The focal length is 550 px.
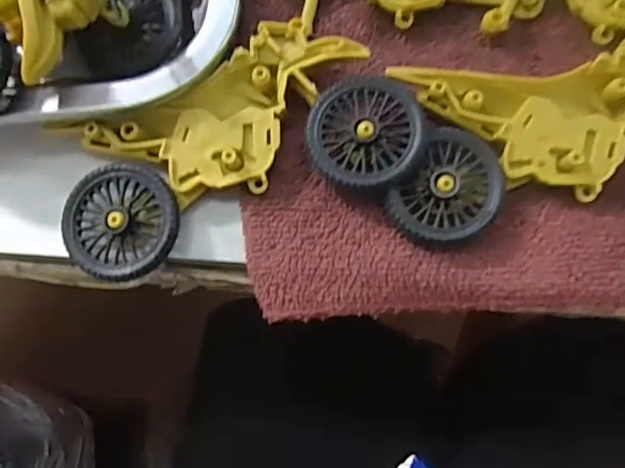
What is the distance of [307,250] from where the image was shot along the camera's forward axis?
0.583ft

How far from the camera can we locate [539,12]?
19.9cm

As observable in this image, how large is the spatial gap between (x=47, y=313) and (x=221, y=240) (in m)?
0.907

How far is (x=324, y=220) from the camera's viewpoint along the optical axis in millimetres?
180

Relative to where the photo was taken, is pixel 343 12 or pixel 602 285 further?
pixel 343 12

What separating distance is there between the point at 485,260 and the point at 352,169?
5.2 cm

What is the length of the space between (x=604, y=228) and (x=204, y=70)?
0.140 meters

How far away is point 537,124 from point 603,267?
50mm

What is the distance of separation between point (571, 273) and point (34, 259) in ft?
0.592

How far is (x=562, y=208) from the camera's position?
0.587 feet

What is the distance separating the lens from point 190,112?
0.184 meters

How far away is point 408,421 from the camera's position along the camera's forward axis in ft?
1.190

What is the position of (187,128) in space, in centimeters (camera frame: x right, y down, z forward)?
(-4.2, -3.5, 18.3)

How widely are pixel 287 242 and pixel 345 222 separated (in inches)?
0.80

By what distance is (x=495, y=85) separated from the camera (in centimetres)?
18.1

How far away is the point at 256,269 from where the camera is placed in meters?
0.179

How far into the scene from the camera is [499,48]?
19.7 cm

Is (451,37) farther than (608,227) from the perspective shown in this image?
Yes

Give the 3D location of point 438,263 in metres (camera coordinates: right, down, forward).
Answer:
(0.041, 0.009, 0.176)

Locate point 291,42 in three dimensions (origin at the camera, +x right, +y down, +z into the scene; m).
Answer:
(-0.007, -0.065, 0.186)

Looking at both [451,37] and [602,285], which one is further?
[451,37]
